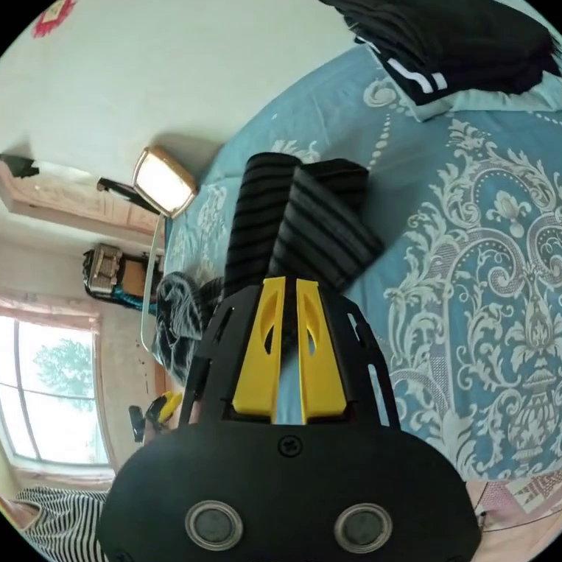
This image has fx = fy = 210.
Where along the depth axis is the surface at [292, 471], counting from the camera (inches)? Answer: ~1.5 inches
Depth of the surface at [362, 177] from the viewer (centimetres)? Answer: ~24.6 centimetres
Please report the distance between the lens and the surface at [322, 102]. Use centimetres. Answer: ~36.5 centimetres
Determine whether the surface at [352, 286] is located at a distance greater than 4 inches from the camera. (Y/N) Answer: Y
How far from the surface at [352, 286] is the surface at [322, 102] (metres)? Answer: ~0.430 metres
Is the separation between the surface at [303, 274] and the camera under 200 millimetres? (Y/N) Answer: N
